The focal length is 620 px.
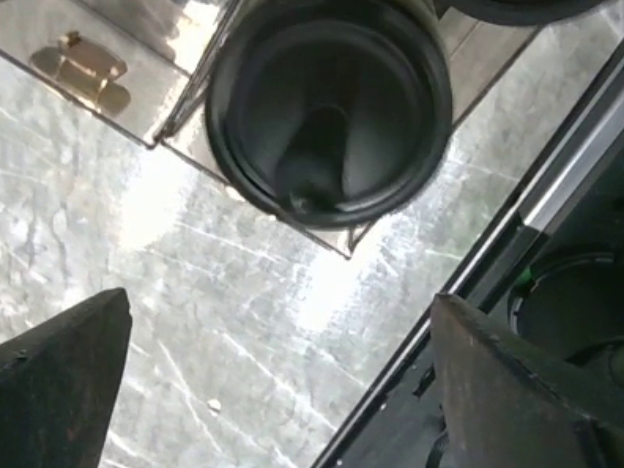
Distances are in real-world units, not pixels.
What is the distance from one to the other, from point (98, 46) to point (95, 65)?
0.014 m

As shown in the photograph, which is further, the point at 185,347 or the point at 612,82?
the point at 185,347

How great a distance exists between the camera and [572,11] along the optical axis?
0.449 feet

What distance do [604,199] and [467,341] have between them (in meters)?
0.179

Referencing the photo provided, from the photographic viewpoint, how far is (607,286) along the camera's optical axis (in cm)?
25.0

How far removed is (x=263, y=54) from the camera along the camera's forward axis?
14.3cm

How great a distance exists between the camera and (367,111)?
0.479ft

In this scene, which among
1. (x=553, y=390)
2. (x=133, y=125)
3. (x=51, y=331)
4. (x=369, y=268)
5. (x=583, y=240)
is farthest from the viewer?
(x=369, y=268)

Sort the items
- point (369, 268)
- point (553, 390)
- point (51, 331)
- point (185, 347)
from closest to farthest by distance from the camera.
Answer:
1. point (553, 390)
2. point (51, 331)
3. point (369, 268)
4. point (185, 347)

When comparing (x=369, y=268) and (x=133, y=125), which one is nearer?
(x=133, y=125)

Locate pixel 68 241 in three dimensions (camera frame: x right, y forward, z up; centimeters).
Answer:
(-12.8, 32.2, -0.4)

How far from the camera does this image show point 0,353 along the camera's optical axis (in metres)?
0.101

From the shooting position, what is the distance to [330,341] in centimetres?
33.4

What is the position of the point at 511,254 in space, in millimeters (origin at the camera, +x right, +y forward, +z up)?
(93, 291, -10)

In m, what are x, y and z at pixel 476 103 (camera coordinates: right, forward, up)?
(0.068, 0.257, 0.054)

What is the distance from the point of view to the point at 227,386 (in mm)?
362

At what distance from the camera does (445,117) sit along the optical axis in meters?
0.151

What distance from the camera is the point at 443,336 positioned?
0.448 ft

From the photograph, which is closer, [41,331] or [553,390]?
[553,390]

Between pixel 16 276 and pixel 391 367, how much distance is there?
8.38 inches

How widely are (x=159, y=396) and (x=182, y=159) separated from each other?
0.162 metres

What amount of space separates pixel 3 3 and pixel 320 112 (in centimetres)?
15.5

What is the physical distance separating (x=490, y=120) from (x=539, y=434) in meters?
0.198
